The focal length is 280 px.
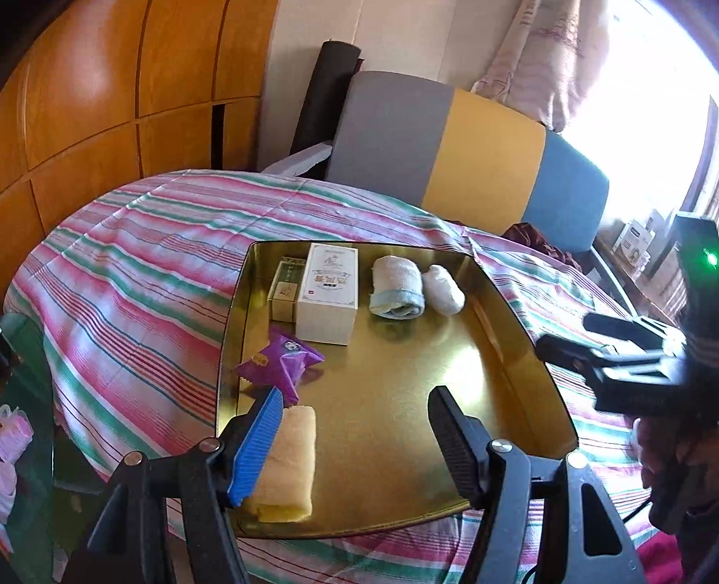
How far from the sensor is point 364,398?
226mm

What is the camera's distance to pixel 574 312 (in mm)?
417

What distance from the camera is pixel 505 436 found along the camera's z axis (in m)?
0.211

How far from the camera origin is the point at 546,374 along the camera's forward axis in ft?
0.686

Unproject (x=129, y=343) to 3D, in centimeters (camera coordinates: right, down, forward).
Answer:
(-23.3, 4.7, 20.9)

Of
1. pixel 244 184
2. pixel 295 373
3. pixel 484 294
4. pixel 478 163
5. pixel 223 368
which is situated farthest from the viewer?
pixel 478 163

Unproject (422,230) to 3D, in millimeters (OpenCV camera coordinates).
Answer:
(112, -111, 482)

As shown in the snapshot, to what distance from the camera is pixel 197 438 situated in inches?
6.51

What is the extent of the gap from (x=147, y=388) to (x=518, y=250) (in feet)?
2.187

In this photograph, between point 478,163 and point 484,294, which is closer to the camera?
point 484,294

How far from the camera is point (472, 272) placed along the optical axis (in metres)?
0.337

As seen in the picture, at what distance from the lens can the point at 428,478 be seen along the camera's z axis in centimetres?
17.8

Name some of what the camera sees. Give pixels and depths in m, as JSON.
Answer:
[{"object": "rolled pale-yellow towel", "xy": [288, 460], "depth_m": 0.130}, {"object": "light-blue hem", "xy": [399, 297], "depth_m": 0.275}, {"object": "smaller green-and-cream box", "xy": [285, 288], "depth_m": 0.263}, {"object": "tall white cardboard box", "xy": [328, 293], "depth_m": 0.241}, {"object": "crinkled purple snack packet", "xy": [283, 361], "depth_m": 0.200}, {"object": "shiny gold rectangular metal tray", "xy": [510, 315], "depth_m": 0.268}]

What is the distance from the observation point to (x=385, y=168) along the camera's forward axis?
0.938 m

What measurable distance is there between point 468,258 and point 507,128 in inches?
31.68

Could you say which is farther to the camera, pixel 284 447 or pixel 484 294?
pixel 484 294

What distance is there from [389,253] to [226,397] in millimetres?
237

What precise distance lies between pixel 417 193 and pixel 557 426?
2.963ft
